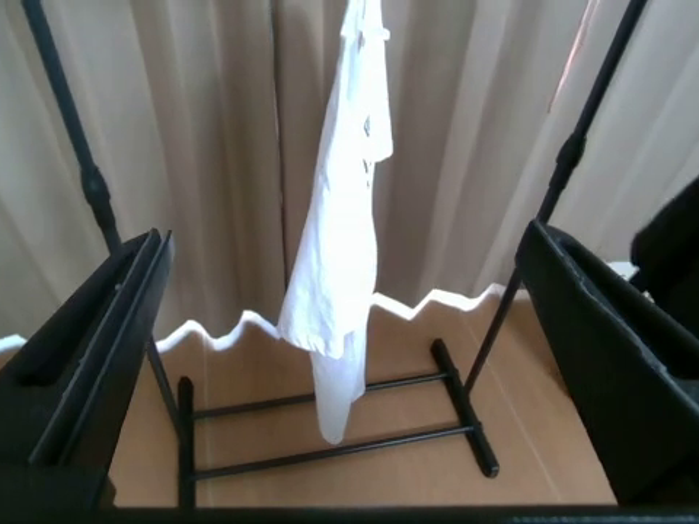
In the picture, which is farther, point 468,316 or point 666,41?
point 468,316

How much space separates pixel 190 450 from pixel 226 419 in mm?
125

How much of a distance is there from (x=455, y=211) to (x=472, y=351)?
1.459ft

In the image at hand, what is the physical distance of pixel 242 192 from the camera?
3.755ft

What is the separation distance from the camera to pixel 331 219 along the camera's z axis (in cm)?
63.2

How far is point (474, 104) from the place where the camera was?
111.0cm

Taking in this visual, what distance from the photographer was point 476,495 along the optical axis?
1203 millimetres

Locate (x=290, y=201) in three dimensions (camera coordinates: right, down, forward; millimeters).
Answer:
(-150, -152, 1190)

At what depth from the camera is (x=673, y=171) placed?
1.455 meters

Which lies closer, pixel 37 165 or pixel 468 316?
pixel 37 165

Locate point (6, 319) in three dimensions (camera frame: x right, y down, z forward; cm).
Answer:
(-101.8, 17.1, 132.1)

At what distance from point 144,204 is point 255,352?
575 millimetres

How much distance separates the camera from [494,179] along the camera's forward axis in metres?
1.303

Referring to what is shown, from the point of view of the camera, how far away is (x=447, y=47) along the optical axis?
100.5cm

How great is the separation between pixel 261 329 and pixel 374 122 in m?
0.965

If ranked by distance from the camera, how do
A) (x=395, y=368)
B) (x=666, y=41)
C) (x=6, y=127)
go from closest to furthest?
(x=6, y=127)
(x=666, y=41)
(x=395, y=368)

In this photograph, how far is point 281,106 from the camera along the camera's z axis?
3.330 ft

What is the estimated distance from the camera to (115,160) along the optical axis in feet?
3.321

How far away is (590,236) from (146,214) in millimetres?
1340

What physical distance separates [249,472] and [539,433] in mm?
786

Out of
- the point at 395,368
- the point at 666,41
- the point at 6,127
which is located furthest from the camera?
the point at 395,368

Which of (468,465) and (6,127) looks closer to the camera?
(6,127)

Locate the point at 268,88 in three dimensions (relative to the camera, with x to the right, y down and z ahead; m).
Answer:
(-0.169, -0.362, 0.977)
